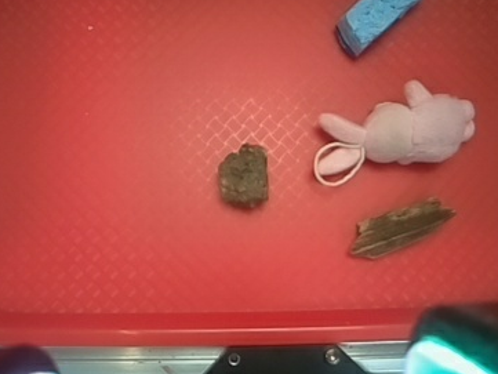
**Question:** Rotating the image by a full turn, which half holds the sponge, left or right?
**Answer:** Right

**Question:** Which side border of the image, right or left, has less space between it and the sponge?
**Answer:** Right

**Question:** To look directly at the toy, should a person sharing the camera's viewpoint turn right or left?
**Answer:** Right

